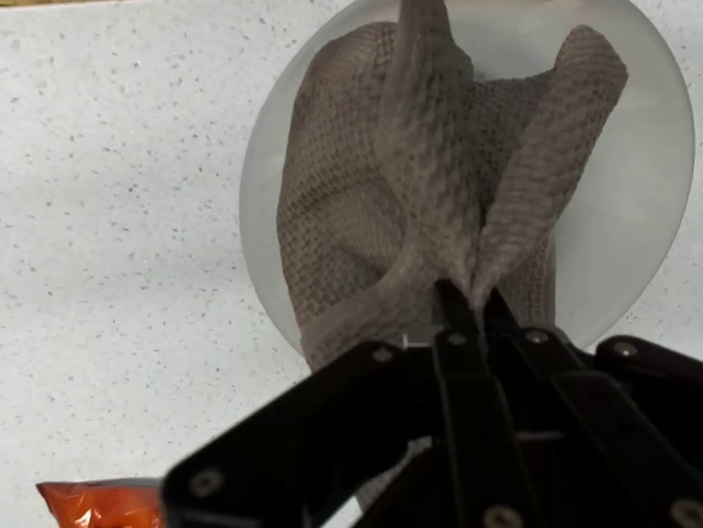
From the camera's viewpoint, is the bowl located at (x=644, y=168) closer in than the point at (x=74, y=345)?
Yes.
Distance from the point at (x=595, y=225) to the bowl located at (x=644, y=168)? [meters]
0.036 m.
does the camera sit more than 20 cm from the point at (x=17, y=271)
Yes.
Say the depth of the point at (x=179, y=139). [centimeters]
28.4 cm.
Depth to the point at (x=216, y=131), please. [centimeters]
28.4 cm.
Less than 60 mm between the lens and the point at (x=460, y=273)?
No.
